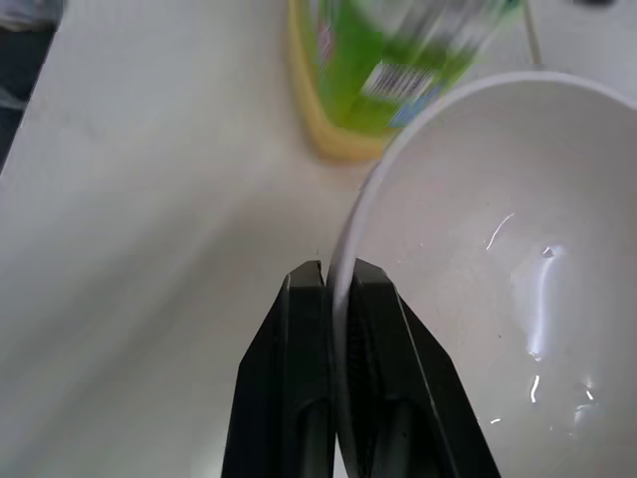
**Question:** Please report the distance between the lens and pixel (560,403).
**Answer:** Around 0.137 m.

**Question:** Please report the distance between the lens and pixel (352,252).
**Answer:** Around 0.077 m.

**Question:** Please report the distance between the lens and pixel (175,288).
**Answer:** Around 0.207 m.

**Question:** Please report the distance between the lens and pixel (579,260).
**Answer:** Around 0.139 m.

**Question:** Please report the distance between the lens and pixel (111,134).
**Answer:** Around 0.223 m.

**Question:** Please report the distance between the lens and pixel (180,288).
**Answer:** Around 0.207 m.

